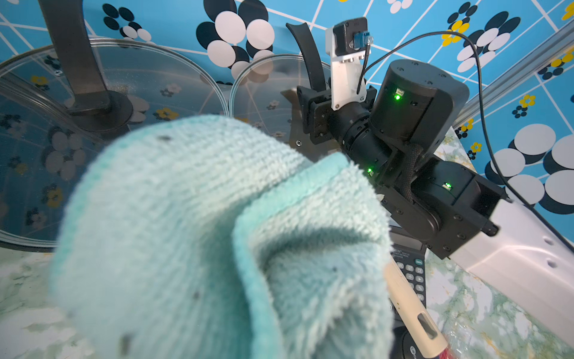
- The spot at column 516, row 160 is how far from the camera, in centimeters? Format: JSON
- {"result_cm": 56.8}
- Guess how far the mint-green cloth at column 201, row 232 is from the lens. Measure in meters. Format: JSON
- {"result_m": 0.052}
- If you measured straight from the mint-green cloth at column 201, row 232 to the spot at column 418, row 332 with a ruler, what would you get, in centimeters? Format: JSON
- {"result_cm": 31.2}
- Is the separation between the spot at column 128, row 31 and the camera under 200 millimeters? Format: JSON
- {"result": false}
